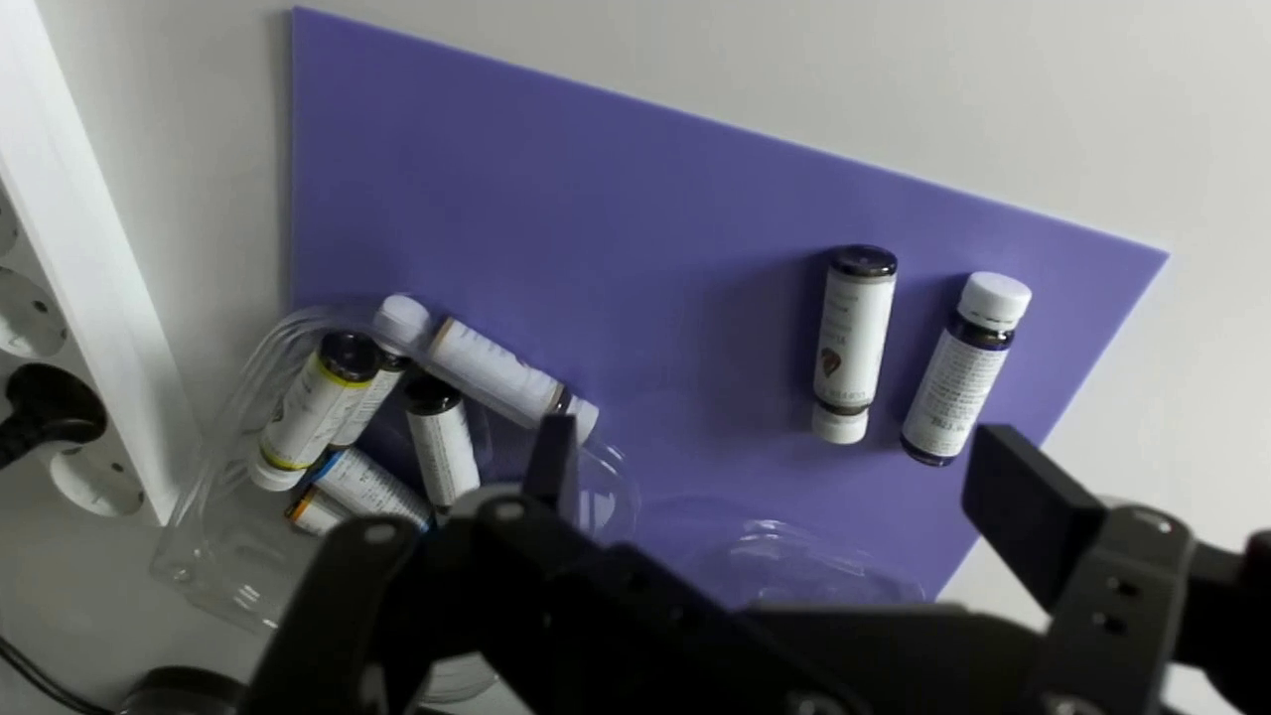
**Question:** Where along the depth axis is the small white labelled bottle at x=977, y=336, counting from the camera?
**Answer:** It's 267 mm away.

